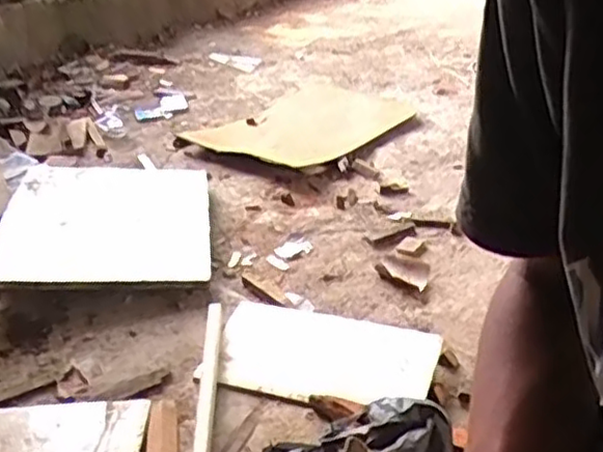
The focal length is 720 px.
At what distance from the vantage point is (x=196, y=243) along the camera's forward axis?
156.1 centimetres

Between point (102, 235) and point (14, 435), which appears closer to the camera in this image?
point (14, 435)

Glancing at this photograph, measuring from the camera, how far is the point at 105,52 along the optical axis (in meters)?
2.407

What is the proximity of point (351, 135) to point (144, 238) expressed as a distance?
2.200 ft

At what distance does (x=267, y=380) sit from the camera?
1041 millimetres

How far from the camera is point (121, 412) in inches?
38.93

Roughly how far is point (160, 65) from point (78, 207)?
3.626ft

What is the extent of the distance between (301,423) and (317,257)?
1.559 feet

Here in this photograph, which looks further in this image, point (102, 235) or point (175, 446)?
point (102, 235)

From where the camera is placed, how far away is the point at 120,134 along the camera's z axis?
191.3 cm

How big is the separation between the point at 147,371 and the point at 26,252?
0.338m

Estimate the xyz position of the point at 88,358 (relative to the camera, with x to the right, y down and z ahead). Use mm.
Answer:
(-326, 203, 1115)

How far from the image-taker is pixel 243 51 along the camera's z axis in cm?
252.4

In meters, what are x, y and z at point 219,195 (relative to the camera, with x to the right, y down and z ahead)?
(-0.181, -0.068, 1.600)

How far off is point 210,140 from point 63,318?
78.0 cm

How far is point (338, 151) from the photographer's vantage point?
1.786 metres

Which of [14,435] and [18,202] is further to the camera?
[18,202]

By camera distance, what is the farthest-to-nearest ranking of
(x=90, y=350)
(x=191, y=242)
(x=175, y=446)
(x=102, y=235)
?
(x=191, y=242), (x=102, y=235), (x=90, y=350), (x=175, y=446)

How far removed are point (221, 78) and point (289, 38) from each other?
19.06 inches

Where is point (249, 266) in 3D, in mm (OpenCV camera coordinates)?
(-98, 77, 1365)

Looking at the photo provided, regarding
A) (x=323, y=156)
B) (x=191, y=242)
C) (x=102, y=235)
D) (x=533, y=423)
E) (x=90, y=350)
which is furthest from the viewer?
(x=323, y=156)

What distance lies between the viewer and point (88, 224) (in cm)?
137.1

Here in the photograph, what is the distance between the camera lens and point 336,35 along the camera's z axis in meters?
2.682
